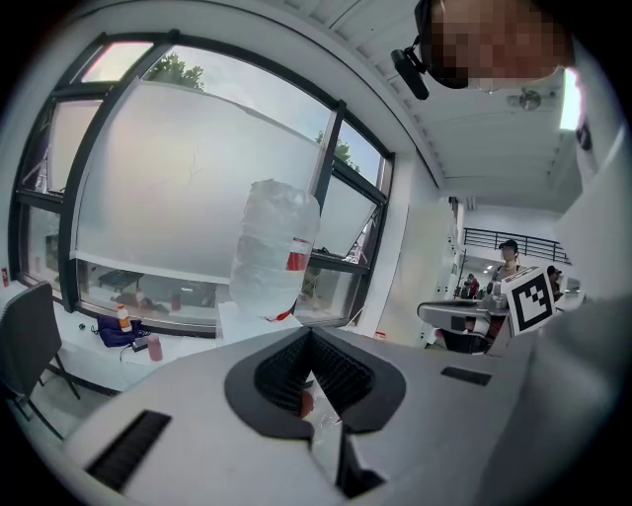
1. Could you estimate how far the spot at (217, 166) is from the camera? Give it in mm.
744 mm.
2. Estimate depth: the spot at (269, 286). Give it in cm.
41.3 cm.
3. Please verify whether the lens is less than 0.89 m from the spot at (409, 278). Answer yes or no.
No.
